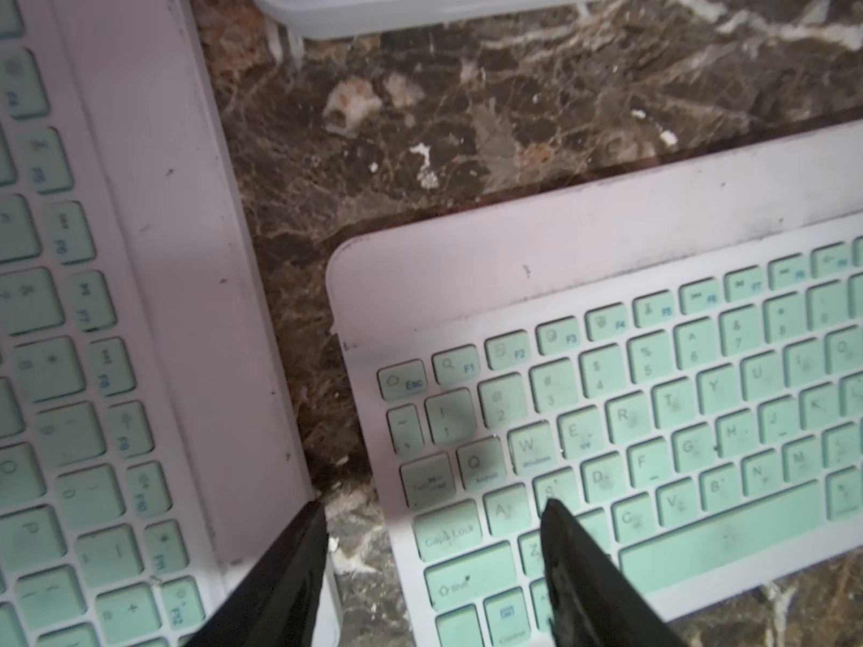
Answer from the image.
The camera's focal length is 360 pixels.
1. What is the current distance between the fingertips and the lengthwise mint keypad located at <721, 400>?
10.9 cm
